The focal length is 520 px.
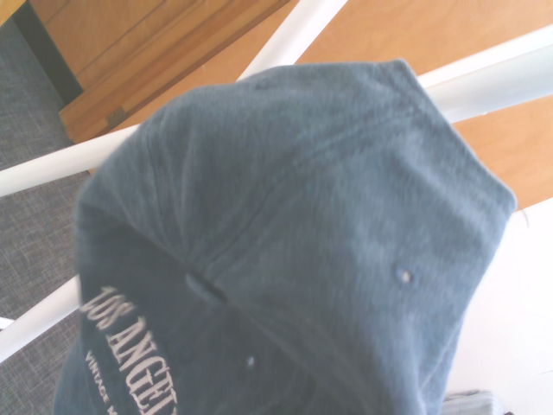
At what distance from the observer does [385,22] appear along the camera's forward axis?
1367 millimetres

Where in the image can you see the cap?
(285, 242)

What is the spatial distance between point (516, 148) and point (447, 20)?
0.42 m

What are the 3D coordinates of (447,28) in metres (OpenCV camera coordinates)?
(0.432, -0.443, 1.347)

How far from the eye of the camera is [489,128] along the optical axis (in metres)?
1.49

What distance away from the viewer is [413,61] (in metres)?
1.40

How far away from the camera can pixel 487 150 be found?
4.964 ft

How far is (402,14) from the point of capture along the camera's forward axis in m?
1.35

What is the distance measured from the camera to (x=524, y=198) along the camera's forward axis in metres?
1.56

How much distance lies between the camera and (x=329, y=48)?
55.99 inches

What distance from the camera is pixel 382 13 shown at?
1.36m

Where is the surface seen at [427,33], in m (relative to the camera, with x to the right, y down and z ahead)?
(0.385, -0.436, 1.359)
